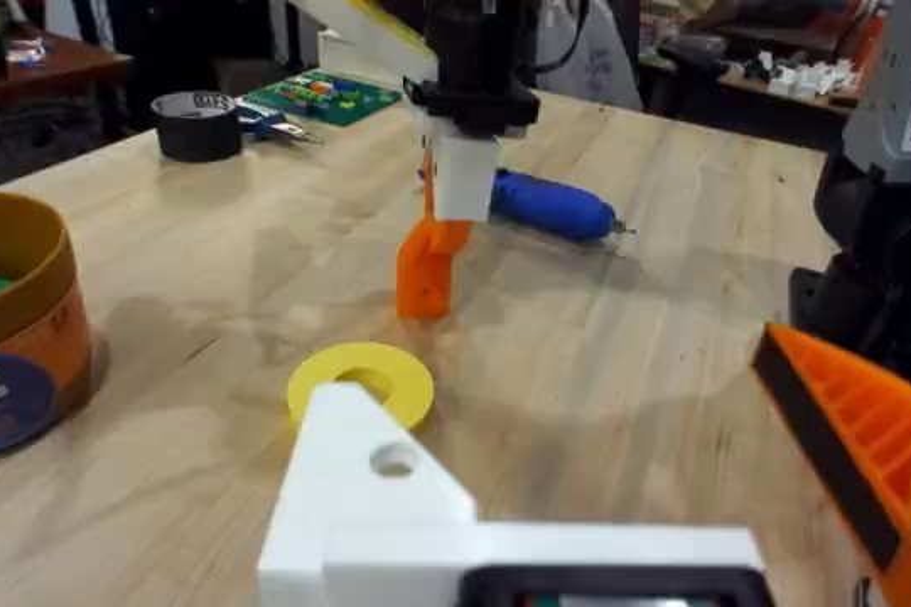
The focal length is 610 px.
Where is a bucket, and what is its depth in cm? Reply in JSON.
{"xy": [14, 339], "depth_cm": 30.0}
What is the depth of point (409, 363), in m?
0.399
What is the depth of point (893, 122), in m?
0.354
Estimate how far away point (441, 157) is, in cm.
37.0
